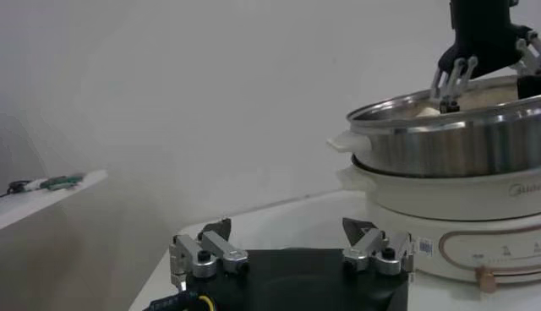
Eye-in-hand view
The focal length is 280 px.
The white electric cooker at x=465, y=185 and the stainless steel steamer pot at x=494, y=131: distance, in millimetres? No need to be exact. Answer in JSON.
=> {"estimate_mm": 64}
